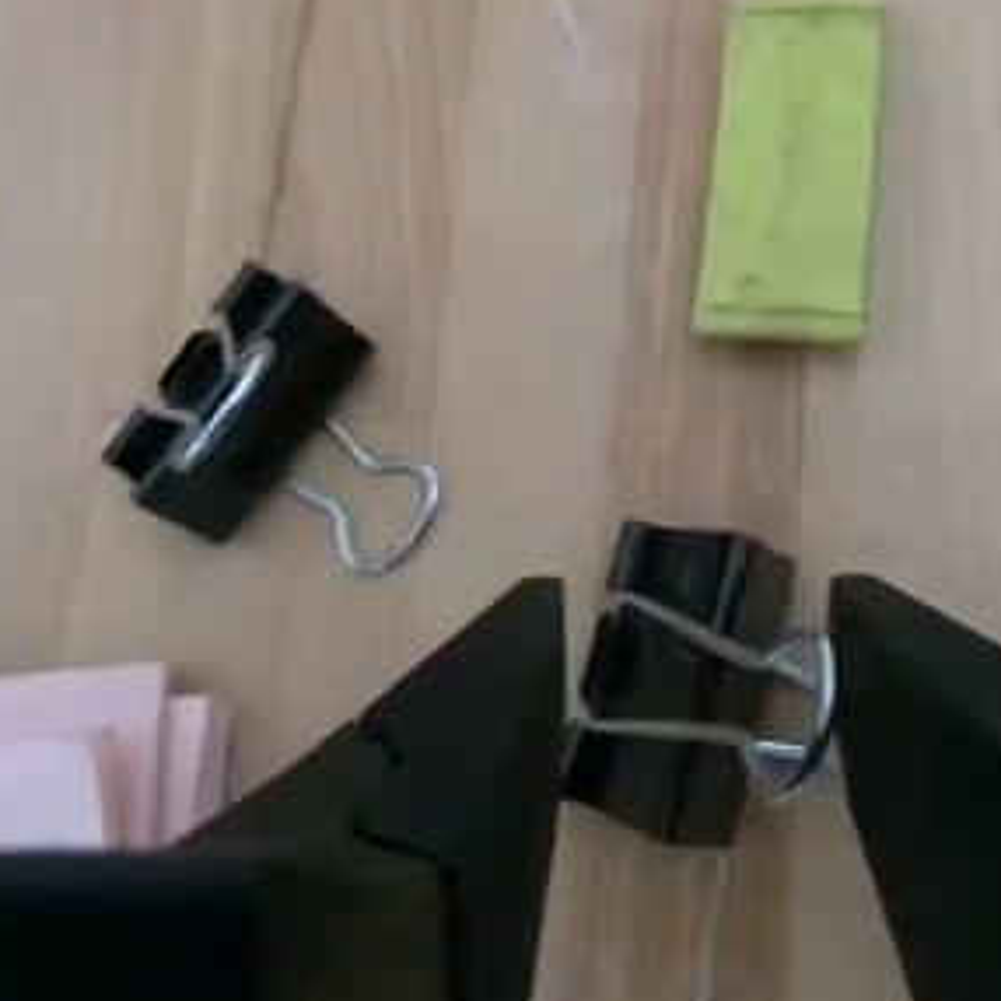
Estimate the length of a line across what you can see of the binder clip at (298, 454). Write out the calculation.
Real size ≈ 3.8 cm
Edge pixels: (175, 361), (418, 544)
Size in pixels = √((418 - 175)² + (544 - 361)²) = 304 px
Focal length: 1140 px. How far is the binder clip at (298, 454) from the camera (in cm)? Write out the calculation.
Depth = focal length × real size / size in pixels = 1140 × 3.8 / 304 = 14.2 cm
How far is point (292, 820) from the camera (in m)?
0.062
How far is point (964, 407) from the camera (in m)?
0.130
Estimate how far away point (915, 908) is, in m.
0.084
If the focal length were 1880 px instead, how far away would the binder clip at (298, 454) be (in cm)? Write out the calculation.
Depth = focal length × real size / size in pixels = 1880 × 3.8 / 304 = 23.5 cm
